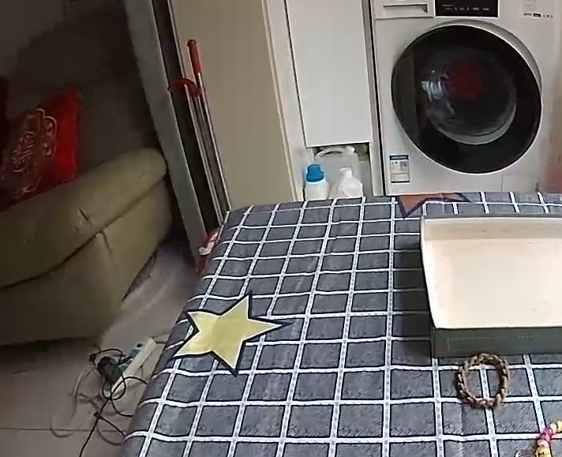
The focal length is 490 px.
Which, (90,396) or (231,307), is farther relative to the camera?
(90,396)

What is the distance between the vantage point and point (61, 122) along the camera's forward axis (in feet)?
5.21

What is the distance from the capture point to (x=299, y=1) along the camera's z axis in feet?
4.84

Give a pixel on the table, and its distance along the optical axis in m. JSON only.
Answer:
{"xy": [304, 428], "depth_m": 0.374}

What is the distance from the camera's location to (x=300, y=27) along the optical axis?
4.990ft

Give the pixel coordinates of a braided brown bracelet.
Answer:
(483, 379)

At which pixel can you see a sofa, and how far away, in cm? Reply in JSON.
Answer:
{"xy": [51, 255], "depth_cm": 119.2}

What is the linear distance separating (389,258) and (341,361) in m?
0.17

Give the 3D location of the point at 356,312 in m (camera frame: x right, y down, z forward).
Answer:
(0.077, 0.086, 0.490)

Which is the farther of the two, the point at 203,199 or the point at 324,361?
the point at 203,199

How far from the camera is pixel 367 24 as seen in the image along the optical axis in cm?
147.0

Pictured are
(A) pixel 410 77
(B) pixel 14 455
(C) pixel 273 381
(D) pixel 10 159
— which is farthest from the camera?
(D) pixel 10 159

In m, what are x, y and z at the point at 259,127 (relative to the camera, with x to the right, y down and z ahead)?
(-0.069, -0.291, 1.383)

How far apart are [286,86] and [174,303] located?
77.7cm

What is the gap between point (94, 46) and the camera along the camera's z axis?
5.122 feet

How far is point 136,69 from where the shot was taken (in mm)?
1488

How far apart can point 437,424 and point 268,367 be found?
17.1cm

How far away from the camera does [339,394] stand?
1.311 feet

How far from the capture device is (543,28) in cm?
131.6

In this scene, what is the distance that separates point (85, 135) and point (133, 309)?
655mm
